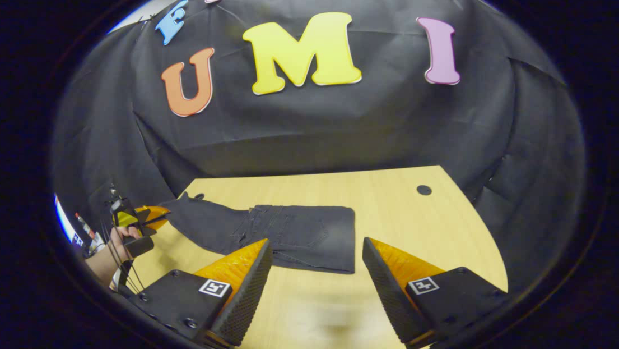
Need depth of the jeans seen at (x=270, y=232) from the camera. No need to be exact. Tell me briefly.
17 inches or so.
what's the real distance the jeans seen at (x=270, y=232) to pixel (x=411, y=63)
No need to be exact. Tell me briefly.
~27 inches
Which is the more faraway one, the table seen at (x=404, y=215) or pixel (x=236, y=257)? Tell me briefly.
Looks like the table seen at (x=404, y=215).
